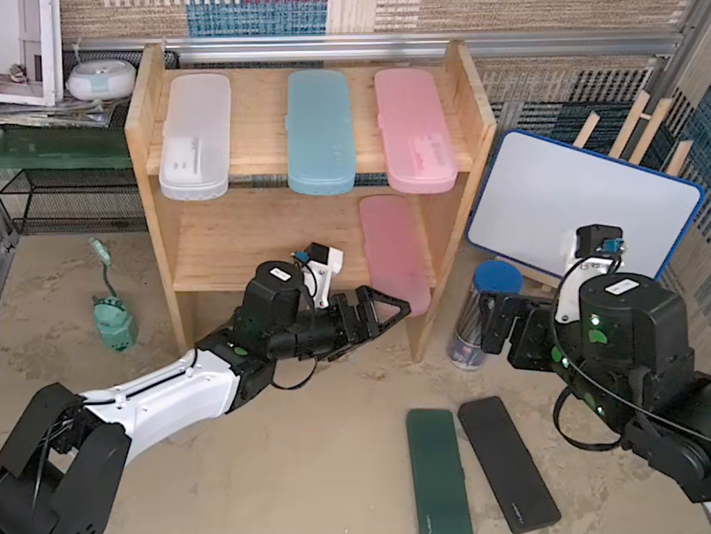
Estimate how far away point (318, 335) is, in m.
0.75
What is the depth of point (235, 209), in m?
0.96
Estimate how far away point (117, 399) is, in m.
0.53
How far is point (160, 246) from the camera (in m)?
0.80
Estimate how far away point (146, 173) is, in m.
0.70
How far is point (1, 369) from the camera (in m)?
1.03
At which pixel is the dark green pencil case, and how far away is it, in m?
(443, 516), 0.847 m
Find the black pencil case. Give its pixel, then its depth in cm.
(492, 435), 94.1 cm
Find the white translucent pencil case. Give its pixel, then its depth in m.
(194, 155), 0.676 m
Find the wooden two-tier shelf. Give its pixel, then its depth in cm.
(233, 166), 69.7 cm
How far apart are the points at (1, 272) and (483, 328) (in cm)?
97.6
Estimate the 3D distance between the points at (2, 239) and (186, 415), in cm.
83.9
